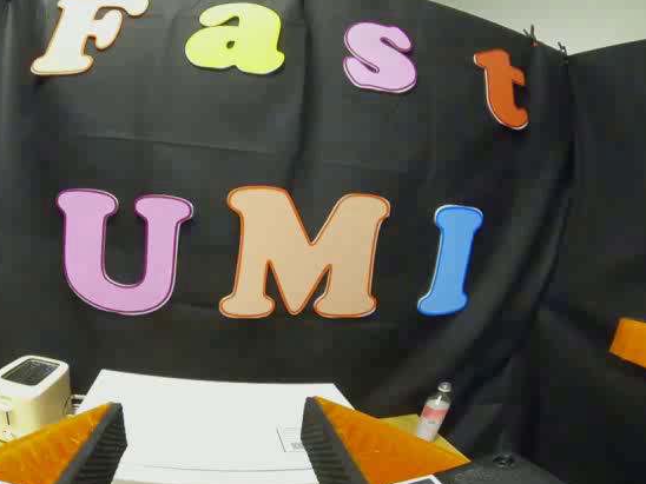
How far does the point at x=65, y=24 lie from the point of view of this shot? [millimetres] Answer in a sentence. -> The point at x=65, y=24 has a depth from the camera of 632 mm.
Checking: how far is the point at x=382, y=303 from the point at x=196, y=198? [millimetres] Answer in a sentence. -> The Euclidean distance from the point at x=382, y=303 to the point at x=196, y=198 measures 482 mm.
distance the point at x=10, y=416 and the point at x=362, y=438
[millimetres] Answer in a sentence. -> Taking depth into account, the point at x=10, y=416 and the point at x=362, y=438 are 677 mm apart.
500 mm: is the point at x=382, y=303 farther than that from the camera? (yes/no) -> yes
From this vantage point, how far off is the point at x=196, y=198? [millimetres] Answer in a sentence. -> In camera coordinates, the point at x=196, y=198 has a depth of 730 mm.
So how far is the point at x=223, y=234 from the point at x=65, y=24? [millimetres] Answer in a sentence. -> Measured point to point, the point at x=223, y=234 and the point at x=65, y=24 are 752 mm apart.
